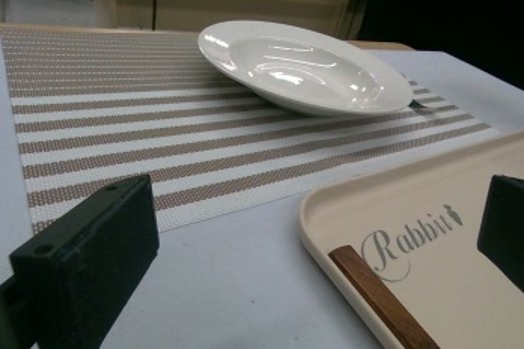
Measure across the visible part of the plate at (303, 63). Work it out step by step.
True span ≈ 20.4 cm
Opposite edges: (197, 37), (410, 103)
Span in the image = √((410 - 197)² + (103 - 37)²) = 223 px
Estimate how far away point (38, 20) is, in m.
2.051
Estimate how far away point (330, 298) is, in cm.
15.9
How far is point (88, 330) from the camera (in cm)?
6.2
